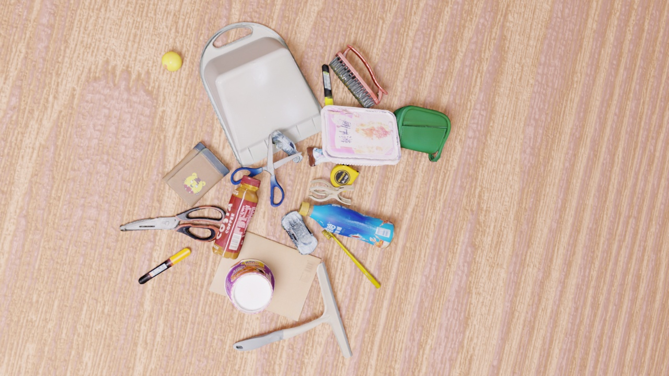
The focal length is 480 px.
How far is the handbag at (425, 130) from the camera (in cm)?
110.7
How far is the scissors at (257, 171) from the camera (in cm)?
103.0
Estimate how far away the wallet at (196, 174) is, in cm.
101.8
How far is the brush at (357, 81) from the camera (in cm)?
107.2
